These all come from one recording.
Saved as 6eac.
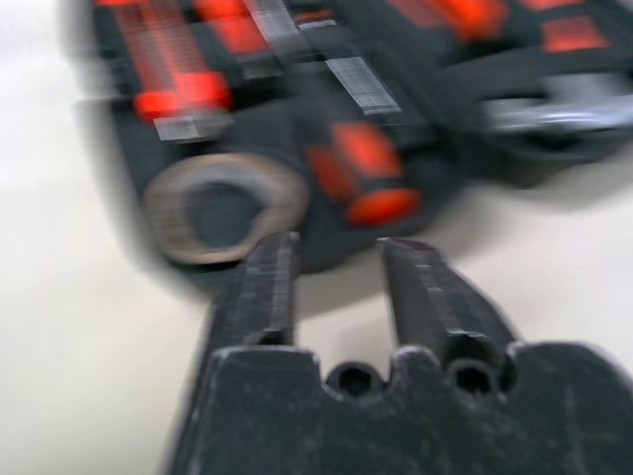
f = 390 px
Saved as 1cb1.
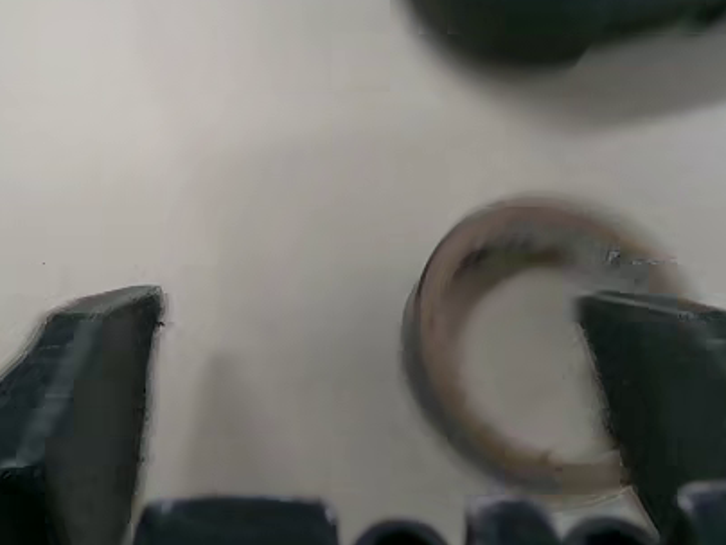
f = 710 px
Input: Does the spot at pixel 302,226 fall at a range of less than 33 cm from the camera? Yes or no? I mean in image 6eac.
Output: yes
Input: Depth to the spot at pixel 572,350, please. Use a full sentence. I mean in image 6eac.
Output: The picture puts the spot at pixel 572,350 at a depth of 6.2 cm.
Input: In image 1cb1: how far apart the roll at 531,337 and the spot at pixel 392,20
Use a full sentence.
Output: The distance separating the roll at 531,337 and the spot at pixel 392,20 is roughly 7.4 cm.
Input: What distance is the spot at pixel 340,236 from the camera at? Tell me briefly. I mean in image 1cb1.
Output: The spot at pixel 340,236 sits 13.5 cm from the camera.
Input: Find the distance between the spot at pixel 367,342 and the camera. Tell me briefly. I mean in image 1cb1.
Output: The spot at pixel 367,342 sits 12.8 cm from the camera.
